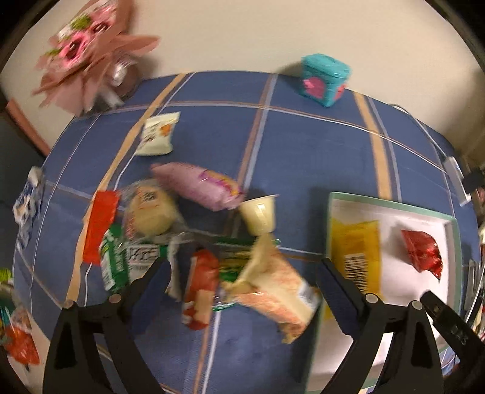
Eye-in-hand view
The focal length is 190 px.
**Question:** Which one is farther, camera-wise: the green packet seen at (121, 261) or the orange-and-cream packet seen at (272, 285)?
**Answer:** The green packet

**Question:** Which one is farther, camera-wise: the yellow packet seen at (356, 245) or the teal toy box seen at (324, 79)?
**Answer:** The teal toy box

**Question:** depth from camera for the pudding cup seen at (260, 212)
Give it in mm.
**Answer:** 183 mm

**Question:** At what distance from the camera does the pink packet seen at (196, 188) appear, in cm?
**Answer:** 17.9 cm

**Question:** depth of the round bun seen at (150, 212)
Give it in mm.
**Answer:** 173 mm

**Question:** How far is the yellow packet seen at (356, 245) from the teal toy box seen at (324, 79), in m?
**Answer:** 0.269 m

